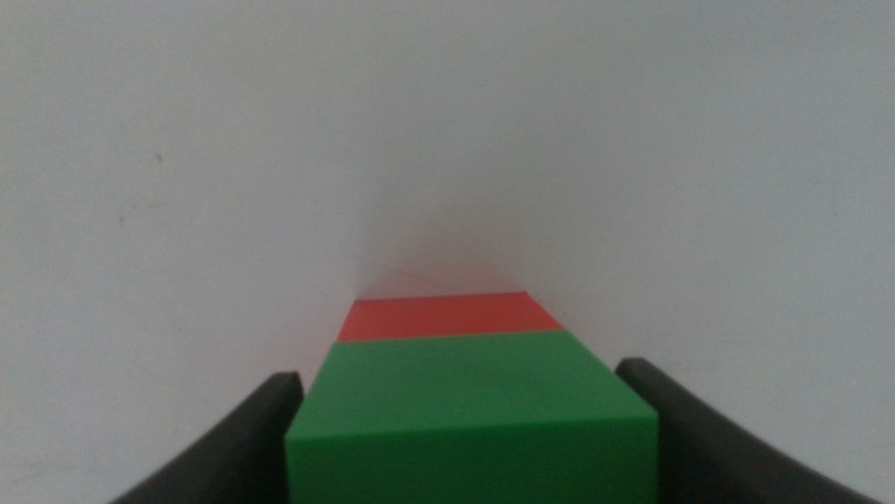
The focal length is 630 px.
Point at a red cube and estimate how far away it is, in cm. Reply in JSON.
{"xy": [448, 315], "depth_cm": 15.4}
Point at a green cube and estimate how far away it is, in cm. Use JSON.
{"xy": [469, 419], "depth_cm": 9.0}
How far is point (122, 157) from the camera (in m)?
0.172
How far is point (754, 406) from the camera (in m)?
0.185
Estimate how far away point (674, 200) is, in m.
0.175
